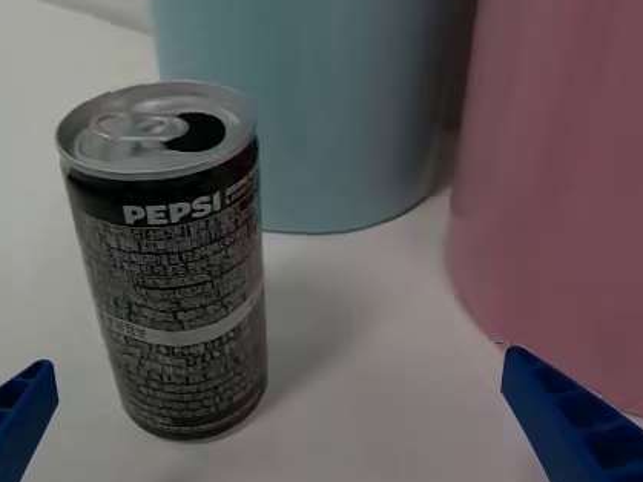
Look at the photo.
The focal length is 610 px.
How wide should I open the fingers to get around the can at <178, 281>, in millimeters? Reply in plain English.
For the can at <178, 281>, the width is 49 millimeters.

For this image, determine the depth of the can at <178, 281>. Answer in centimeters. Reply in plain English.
The can at <178, 281> appears at a camera distance of 15.6 centimeters.

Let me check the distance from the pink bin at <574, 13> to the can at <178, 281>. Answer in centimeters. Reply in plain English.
The segment joining the pink bin at <574, 13> and the can at <178, 281> has a length of 12.5 centimeters.

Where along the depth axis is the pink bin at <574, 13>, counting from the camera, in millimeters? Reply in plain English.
The range from the camera to the pink bin at <574, 13> is 157 millimeters.

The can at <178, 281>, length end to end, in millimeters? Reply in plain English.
From one end to the other, the can at <178, 281> is roughly 114 millimeters.

